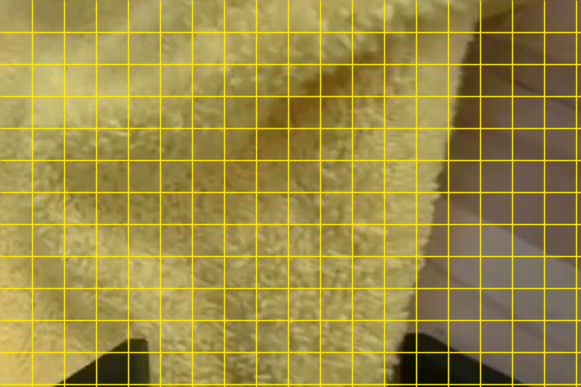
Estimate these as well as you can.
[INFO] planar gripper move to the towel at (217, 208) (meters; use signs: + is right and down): -0.01, -0.03
